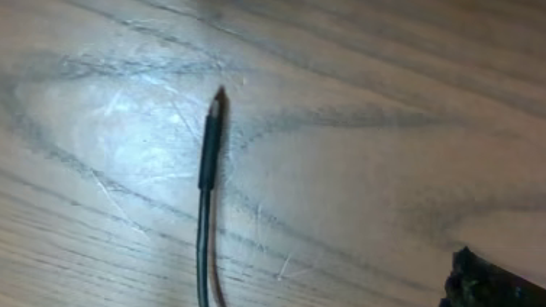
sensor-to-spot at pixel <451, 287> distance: 4.0in
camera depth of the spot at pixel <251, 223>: 8.4in
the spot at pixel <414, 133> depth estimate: 7.7in
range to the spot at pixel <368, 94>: 7.4in
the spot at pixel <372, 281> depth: 8.9in
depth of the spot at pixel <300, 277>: 8.9in
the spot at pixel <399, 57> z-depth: 7.1in
